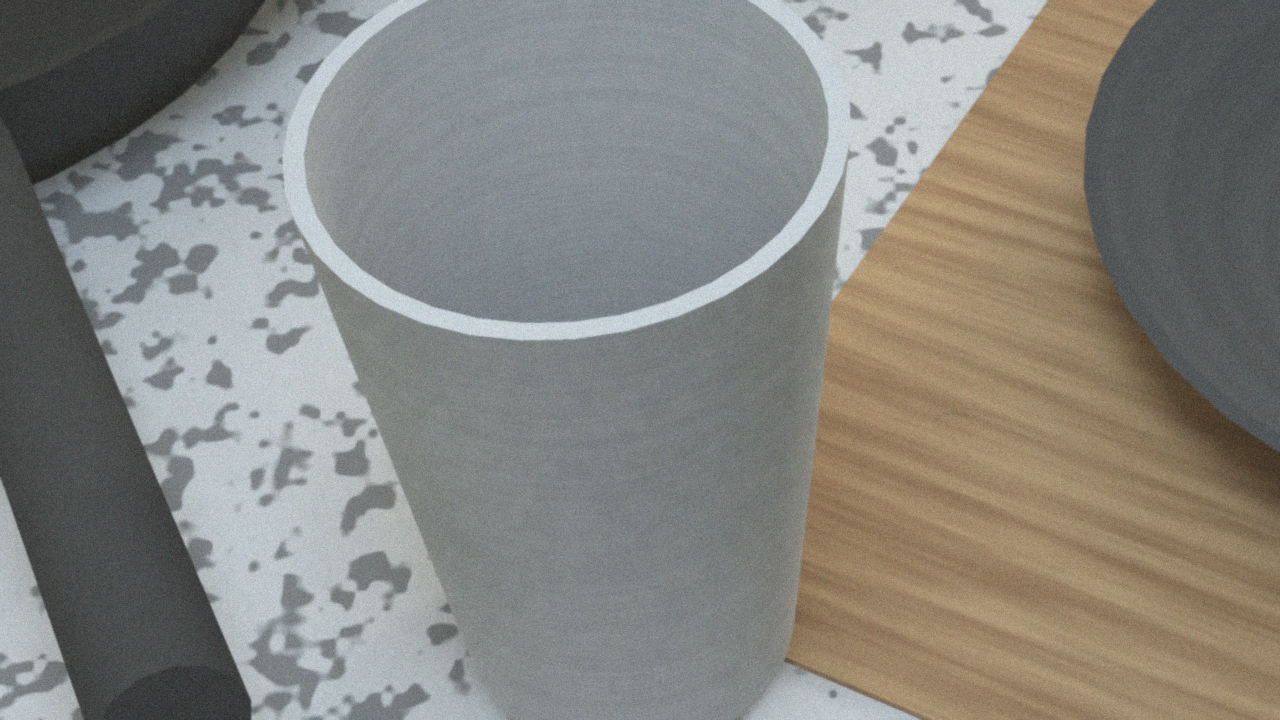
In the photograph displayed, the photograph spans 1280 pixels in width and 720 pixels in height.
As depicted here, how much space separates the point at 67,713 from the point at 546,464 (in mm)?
126

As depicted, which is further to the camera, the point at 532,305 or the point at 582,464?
the point at 532,305

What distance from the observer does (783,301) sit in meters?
0.363

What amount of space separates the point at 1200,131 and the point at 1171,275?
42 mm

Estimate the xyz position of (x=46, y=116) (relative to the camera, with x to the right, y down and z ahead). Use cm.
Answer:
(-11.3, -4.6, 51.4)

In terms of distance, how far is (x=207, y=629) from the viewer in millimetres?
375

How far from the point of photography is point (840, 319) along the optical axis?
49.8 centimetres

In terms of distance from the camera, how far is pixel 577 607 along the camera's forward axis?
1.314ft

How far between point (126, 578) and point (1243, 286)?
0.213 metres

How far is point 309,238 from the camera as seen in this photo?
0.363 m

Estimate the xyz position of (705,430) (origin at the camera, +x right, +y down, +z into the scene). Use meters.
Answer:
(0.009, 0.010, 0.371)

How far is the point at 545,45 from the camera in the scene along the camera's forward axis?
0.407 meters

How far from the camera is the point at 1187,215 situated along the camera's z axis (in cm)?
49.0

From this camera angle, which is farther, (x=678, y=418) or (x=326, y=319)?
(x=326, y=319)

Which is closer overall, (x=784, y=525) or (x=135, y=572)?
(x=135, y=572)

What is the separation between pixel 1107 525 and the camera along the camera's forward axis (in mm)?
461

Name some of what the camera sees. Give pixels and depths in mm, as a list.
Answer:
- cup (605, 435): 365 mm

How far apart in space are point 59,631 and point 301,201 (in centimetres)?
7.2
